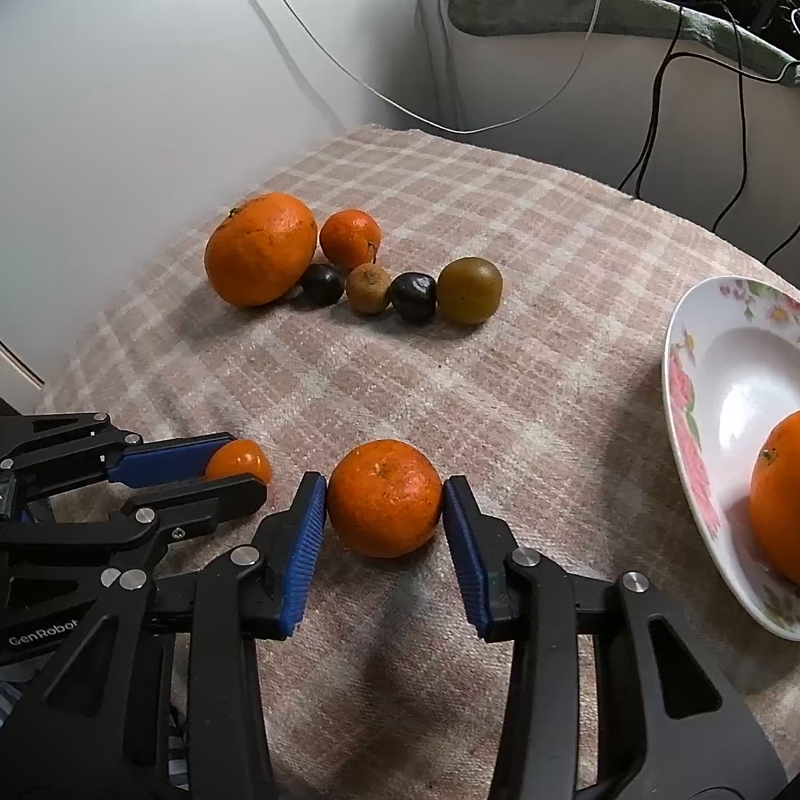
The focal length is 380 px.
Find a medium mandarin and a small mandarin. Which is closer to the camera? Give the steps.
Medium mandarin: pixel (384, 507), depth ≈ 10.8 cm
Small mandarin: pixel (351, 239), depth ≈ 20.8 cm
Compare the depths: 10.8 < 20.8
Answer: medium mandarin
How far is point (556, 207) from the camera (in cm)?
23.2
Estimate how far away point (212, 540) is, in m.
0.143
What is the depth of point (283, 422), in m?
0.171
